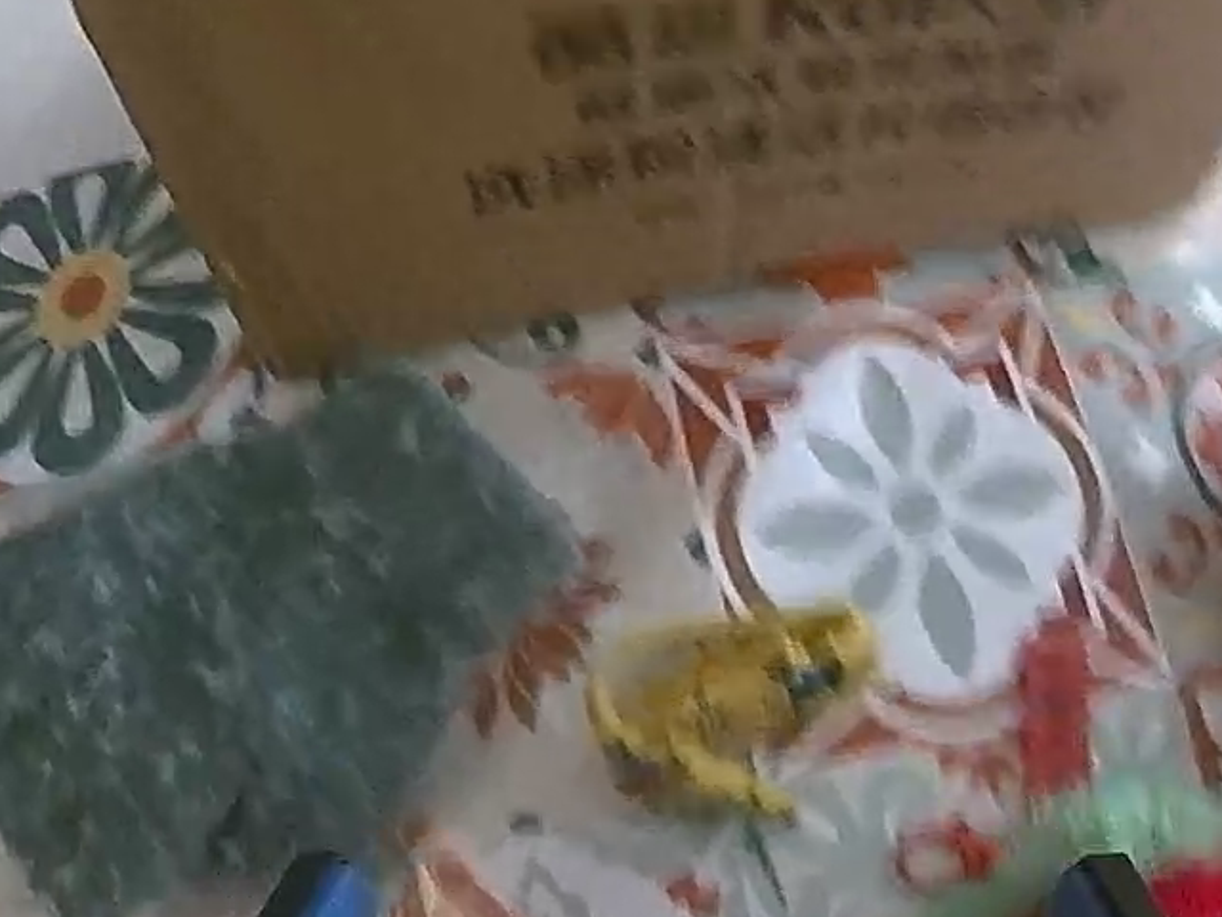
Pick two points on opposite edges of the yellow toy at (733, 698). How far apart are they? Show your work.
True size ~ 3.7 cm
Opposite edges: (723, 621), (750, 817)
Size in the image = sqrt((750 - 723)**2 + (817 - 621)**2) = 198 px
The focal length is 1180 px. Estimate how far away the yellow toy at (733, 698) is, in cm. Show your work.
Distance = focal length * true size / size in the image = 1180 * 3.7 / 198 = 22.1 cm
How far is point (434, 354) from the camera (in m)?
0.259
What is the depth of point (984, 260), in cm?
27.2
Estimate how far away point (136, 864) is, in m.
0.191
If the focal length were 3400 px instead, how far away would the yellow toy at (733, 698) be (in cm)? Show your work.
Distance = focal length * true size / size in the image = 3400 * 3.7 / 198 = 63.5 cm
